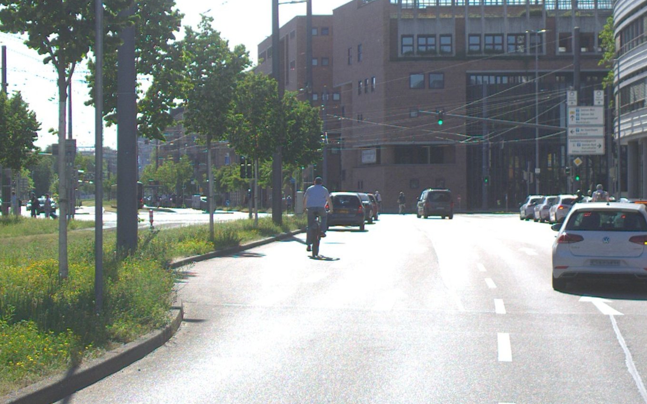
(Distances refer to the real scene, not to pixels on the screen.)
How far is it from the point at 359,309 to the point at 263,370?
704cm

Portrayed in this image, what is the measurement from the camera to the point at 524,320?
19.5m

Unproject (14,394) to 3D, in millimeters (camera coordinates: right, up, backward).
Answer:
(-1985, -1227, -10489)

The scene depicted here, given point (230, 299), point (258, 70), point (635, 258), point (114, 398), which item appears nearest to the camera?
point (114, 398)

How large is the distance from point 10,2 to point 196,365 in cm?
983

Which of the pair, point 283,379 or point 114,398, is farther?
point 283,379

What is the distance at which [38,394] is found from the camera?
10650 mm

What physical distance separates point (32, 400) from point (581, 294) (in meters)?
15.5

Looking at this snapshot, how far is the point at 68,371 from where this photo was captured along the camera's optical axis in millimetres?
11816

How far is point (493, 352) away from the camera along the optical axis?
15314 mm

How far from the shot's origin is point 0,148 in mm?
69155

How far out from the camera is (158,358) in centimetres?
1412

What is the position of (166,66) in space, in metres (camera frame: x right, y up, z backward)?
(-3.26, 2.79, -33.91)

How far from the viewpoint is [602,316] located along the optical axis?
802 inches

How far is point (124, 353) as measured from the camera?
13375 mm

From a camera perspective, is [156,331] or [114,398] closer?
[114,398]

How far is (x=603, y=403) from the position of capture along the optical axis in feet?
38.5

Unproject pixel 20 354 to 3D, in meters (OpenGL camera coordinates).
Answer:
(-2.18, -1.09, -11.79)

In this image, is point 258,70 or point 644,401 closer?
point 644,401

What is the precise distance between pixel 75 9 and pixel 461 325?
23.4 ft

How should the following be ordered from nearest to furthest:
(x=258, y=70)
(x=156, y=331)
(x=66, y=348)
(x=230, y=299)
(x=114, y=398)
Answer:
(x=114, y=398)
(x=66, y=348)
(x=156, y=331)
(x=230, y=299)
(x=258, y=70)

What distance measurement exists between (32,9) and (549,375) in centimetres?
1112

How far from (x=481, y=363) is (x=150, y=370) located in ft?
9.66
